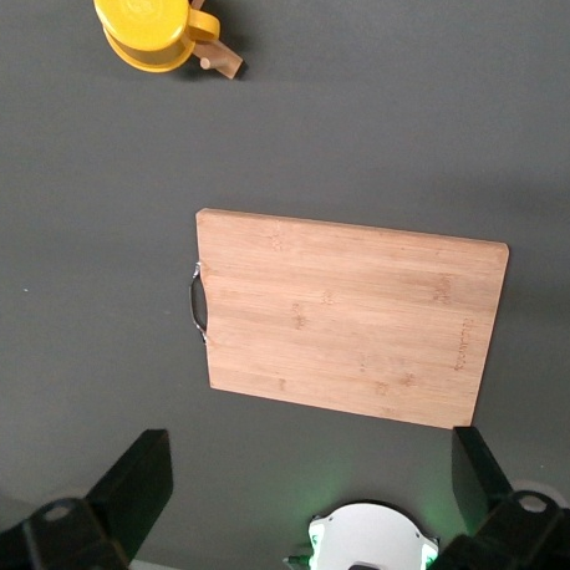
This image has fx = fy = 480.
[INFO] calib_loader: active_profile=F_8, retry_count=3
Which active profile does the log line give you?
F_8
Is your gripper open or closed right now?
Open
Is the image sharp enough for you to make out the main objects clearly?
Yes, reasonably sharp
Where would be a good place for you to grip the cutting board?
By its metal handle
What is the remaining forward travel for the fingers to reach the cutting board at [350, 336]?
~38.4 cm
